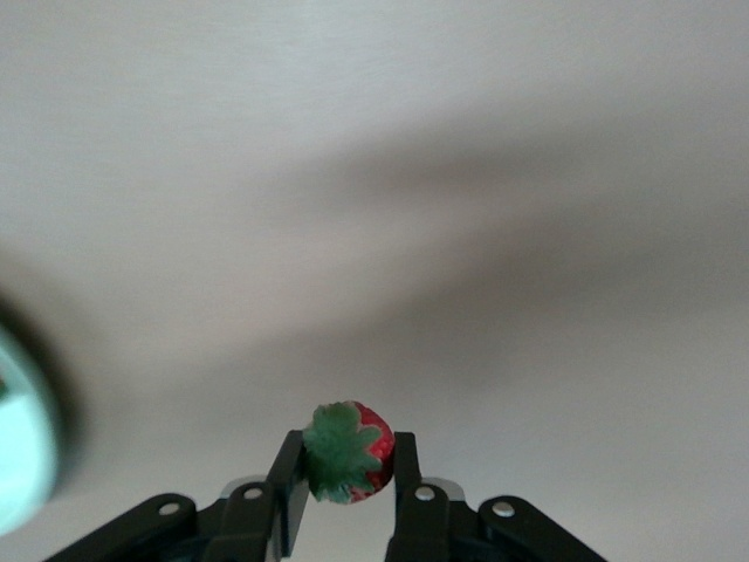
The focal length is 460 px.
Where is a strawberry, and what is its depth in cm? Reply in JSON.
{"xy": [349, 451], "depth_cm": 14.0}
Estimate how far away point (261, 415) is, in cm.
26.7
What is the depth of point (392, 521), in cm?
29.5
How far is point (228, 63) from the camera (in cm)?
19.7
